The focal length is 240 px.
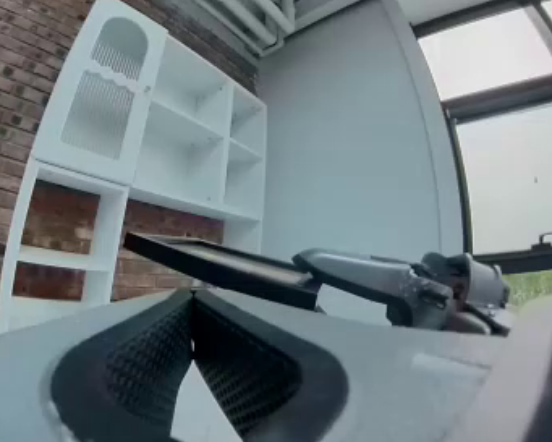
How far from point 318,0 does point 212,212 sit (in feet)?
5.46

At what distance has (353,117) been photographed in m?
1.39

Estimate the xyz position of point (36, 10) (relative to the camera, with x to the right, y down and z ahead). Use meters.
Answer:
(-0.906, -0.845, 0.427)

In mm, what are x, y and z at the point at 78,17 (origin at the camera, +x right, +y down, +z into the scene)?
(-807, -896, 591)

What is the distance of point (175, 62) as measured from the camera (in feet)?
2.77

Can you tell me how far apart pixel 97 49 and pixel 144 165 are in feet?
1.67

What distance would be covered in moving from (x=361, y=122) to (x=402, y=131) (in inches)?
9.08

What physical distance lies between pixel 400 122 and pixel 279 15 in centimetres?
95.1

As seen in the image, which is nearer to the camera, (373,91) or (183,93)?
(183,93)

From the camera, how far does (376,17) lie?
1329mm

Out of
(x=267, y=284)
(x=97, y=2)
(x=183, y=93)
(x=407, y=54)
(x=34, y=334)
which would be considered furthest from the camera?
(x=407, y=54)

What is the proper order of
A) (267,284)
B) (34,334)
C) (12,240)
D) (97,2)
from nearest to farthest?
(34,334) → (267,284) → (12,240) → (97,2)

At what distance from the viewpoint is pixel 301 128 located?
155.1 centimetres

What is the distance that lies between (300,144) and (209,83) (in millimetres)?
717

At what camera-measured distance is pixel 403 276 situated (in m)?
0.17

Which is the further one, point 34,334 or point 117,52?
point 117,52

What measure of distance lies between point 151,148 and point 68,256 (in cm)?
57.6

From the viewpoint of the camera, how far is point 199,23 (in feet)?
4.06

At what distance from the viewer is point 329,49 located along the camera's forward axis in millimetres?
1489

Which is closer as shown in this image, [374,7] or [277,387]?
[277,387]

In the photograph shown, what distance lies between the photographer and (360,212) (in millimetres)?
1339

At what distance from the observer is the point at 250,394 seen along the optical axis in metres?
0.08

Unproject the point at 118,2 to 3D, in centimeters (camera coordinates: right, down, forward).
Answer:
(-48.7, -75.3, 50.6)
